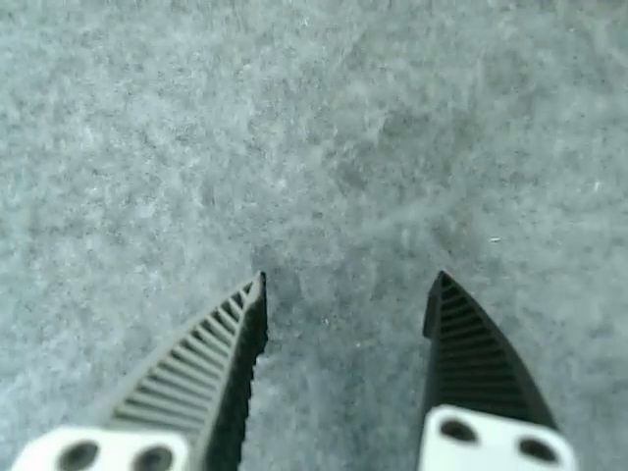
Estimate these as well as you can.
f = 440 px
The surface at (432, 258) sits 15.8 cm from the camera.
Between the surface at (432, 258) and the surface at (19, 183), the distance is 16.1 cm.
The 3D distance between the surface at (510, 137) and the surface at (152, 321) comes to 15.0 cm.
The 3D distance between the surface at (145, 313) and the surface at (142, 247) comes to 2.4 cm.
From where the picture was taken, the surface at (152, 321) is about 15.6 cm away.
The depth of the surface at (19, 183) is 17.3 cm.
The distance from the camera to the surface at (299, 298) is 15.6 cm.
